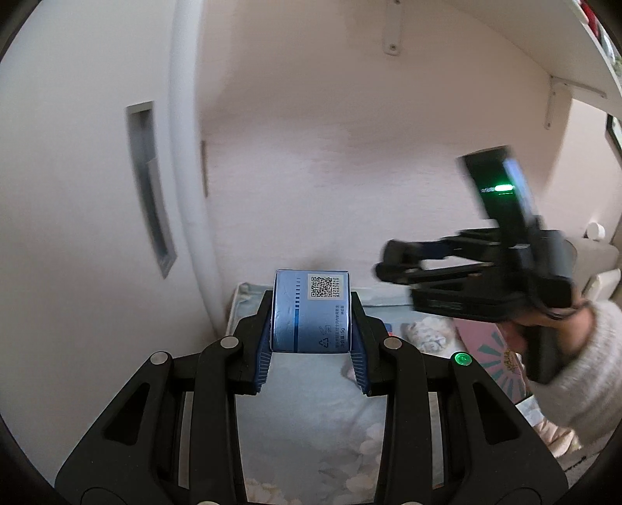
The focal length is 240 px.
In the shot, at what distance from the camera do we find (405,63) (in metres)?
0.25

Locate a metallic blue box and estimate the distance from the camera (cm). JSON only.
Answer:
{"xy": [311, 311], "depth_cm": 10.1}

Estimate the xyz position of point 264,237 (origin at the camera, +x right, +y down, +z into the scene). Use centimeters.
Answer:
(-7.8, -0.6, 40.1)

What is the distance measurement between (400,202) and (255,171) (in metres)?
0.23

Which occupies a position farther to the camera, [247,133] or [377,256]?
[377,256]

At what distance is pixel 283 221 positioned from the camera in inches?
15.15

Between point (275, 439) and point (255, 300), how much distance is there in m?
0.26

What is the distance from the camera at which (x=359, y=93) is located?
278 millimetres

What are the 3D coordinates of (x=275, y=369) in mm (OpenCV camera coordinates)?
(-55, 201, 335)

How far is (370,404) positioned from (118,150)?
0.44m

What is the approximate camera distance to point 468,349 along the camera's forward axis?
36.1cm

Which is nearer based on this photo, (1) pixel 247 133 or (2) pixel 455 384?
(2) pixel 455 384

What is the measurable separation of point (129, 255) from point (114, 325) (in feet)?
0.23

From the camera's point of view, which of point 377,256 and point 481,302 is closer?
point 481,302

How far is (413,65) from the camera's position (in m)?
0.25

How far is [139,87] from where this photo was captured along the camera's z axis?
0.15 metres

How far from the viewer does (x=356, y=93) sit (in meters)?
0.28

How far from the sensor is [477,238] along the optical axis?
18.2 centimetres
